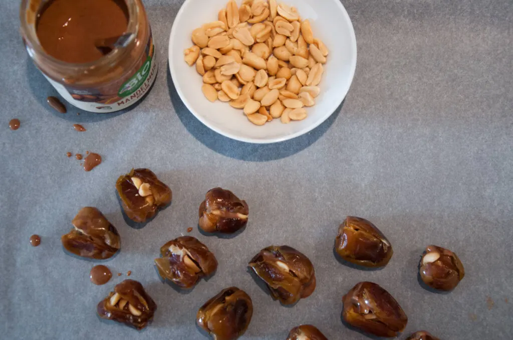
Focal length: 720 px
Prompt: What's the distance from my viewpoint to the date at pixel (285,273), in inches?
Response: 17.2 inches

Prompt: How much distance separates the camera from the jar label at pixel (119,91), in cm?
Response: 43.1 centimeters

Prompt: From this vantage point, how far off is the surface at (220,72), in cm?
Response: 46.0 centimeters

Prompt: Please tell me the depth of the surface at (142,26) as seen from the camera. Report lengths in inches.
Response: 16.3 inches

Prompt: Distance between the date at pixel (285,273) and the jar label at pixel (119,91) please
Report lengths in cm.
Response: 14.9 centimeters

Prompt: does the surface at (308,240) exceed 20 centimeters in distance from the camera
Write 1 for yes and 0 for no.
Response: 1

